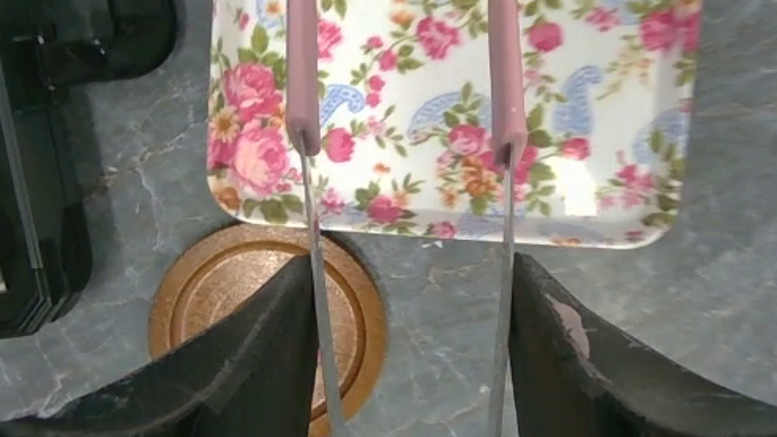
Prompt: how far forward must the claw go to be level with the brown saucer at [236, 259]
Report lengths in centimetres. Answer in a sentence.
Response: Along the gripper's pointing direction, the brown saucer at [236, 259] lies ahead of the fingertips by 9.3 cm.

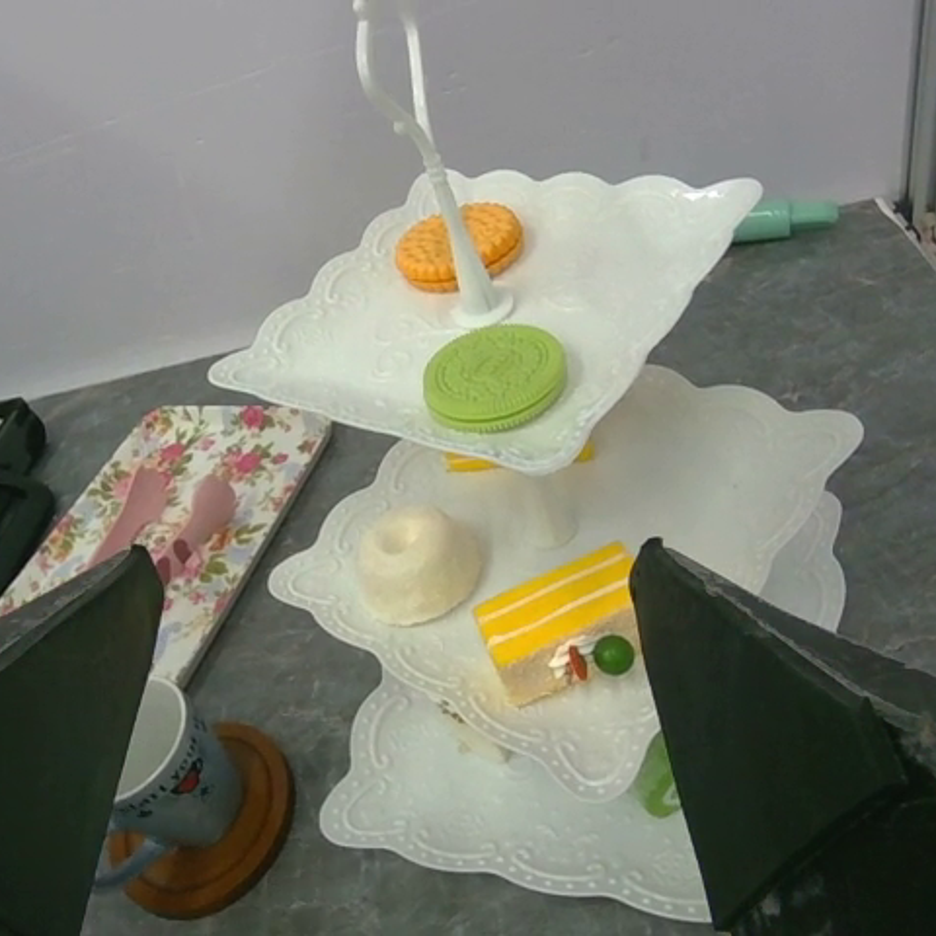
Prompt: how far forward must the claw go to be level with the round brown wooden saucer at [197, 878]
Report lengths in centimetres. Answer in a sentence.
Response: Along the gripper's pointing direction, the round brown wooden saucer at [197, 878] lies ahead of the fingertips by 3.2 cm.

